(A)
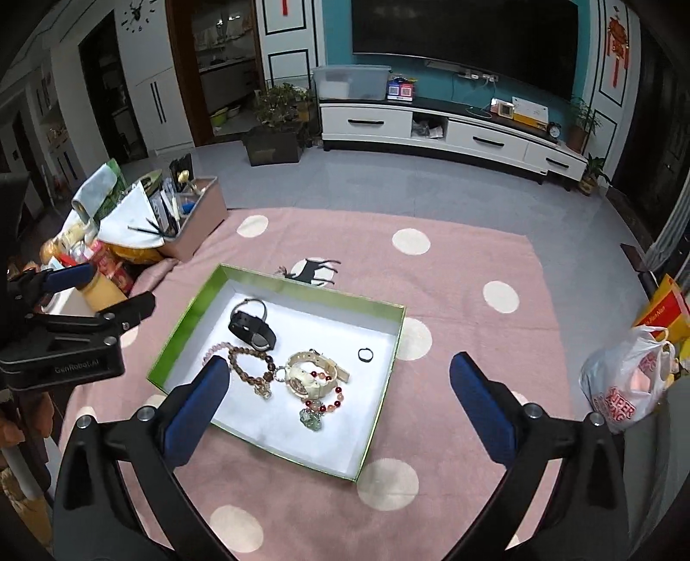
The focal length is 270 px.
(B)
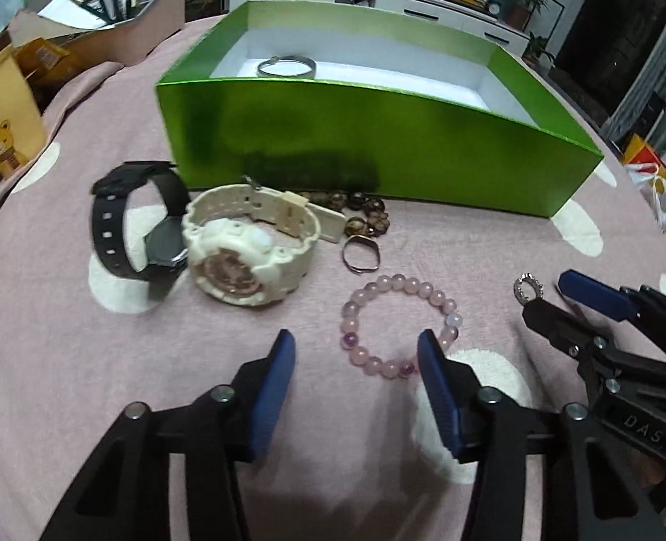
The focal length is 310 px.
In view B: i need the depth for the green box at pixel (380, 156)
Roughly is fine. 153 millimeters
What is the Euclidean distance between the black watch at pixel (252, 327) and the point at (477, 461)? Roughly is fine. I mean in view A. 339 millimeters
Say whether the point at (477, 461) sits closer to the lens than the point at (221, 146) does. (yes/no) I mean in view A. yes
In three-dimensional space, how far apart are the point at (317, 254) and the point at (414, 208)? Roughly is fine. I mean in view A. 971 millimeters
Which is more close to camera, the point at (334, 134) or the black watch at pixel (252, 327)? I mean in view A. the black watch at pixel (252, 327)
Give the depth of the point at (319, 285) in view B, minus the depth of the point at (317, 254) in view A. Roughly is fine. -326 millimeters
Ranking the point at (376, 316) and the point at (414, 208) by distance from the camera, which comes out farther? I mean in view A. the point at (414, 208)
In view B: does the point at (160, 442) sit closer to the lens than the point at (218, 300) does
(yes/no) yes
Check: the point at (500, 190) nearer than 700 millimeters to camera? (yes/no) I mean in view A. no
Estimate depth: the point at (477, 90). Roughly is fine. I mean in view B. 290 millimeters
